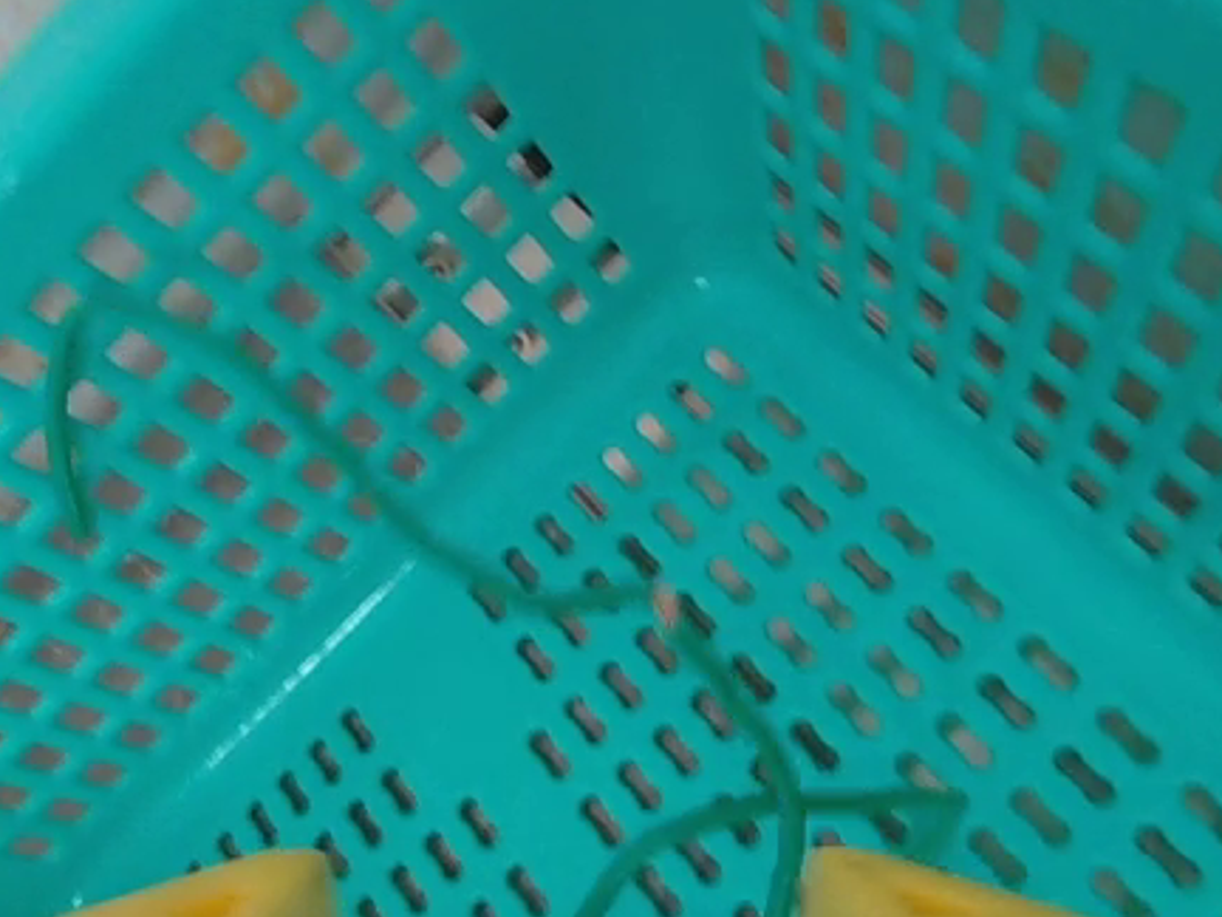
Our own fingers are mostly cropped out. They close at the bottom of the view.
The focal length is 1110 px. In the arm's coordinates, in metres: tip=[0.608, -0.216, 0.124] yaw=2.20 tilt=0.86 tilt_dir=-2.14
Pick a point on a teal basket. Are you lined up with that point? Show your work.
Teal basket: at (895, 236)
Going straight down, the gripper lands at: (799, 878)
Error right in the picture ≈ 0.029 m
Error up in the picture ≈ 0.087 m
Picture right, in the arm's axes = (cos(yaw), sin(yaw)) = (cos(2.20), sin(2.20)) = (-0.589, 0.808)
Picture up, in the arm's axes = (-sin(yaw), cos(yaw)) = (-0.808, -0.589)
Move = error right * picture right + error up * picture up = 0.029 * (-0.589, 0.808) + 0.087 * (-0.808, -0.589) = (-0.087, -0.028) m
New position = tip + move = (0.608, -0.216) + (-0.087, -0.028) = (0.521, -0.244) m
Distance to move = sqrt((-0.087)^2 + (-0.028)^2) = 0.091 m
Lined up (within 0.02 m)? 0.091 >= 0.02, so no
